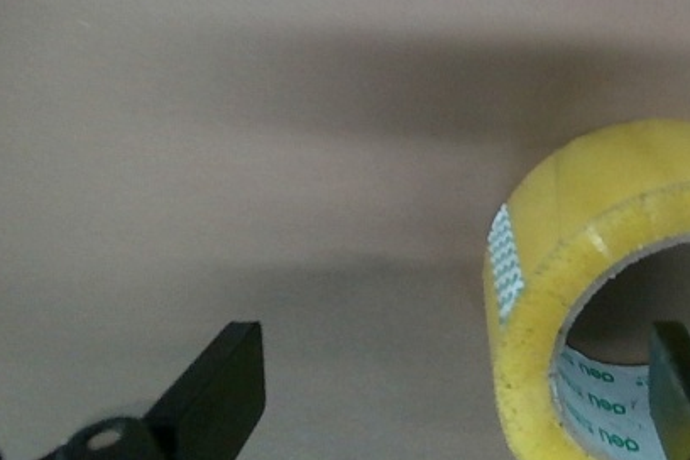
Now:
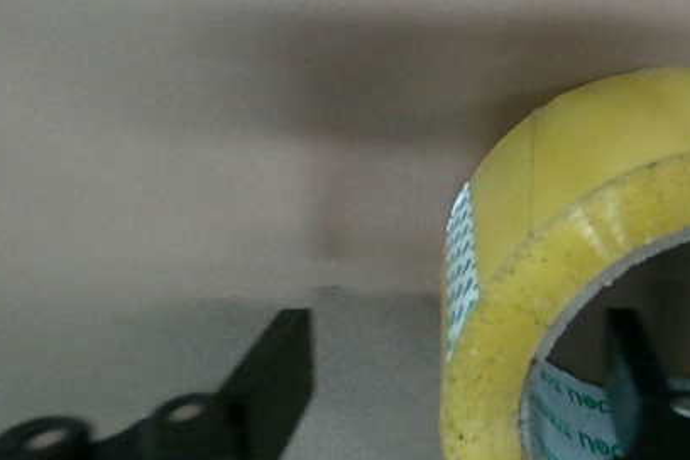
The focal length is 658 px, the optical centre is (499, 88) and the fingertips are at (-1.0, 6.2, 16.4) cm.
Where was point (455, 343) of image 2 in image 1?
[506, 318]
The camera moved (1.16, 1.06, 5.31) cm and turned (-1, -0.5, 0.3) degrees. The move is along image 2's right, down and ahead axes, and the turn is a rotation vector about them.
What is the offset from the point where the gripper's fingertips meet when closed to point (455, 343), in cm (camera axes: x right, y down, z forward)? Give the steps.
Same point in image 1: (506, 318)
Lens distortion: small
Without the rotation = (506, 318) rotated by (1, 0.5, -0.3) degrees = (513, 305)
Shift in x = 513 - 455 = 58 px
Pixels from centre = 513 - 499 = 14 px
Depth = (focal length * move right - pixels from centre * move ahead) / shift = (658 * 1.16 - 14 * 5.31) / 58 = (763.28 - 74.34) / 58 = 688.94 / 58 = 11.9 cm
Right of the camera = (x - centre x) * depth / focal length = (455 - 499) * 11.9 / 658 = -0.8 cm
Down from the camera = (y - centre y) * depth / focal length = (343 - 88) * 11.9 / 658 = 4.6 cm
From the fingertips = (right, down, depth) - fingertips = (-0.8, 4.6, 11.9) - (-1.0, 6.2, 16.4) = (0.2, -1.6, -4.5) cm
Between the fingers? no
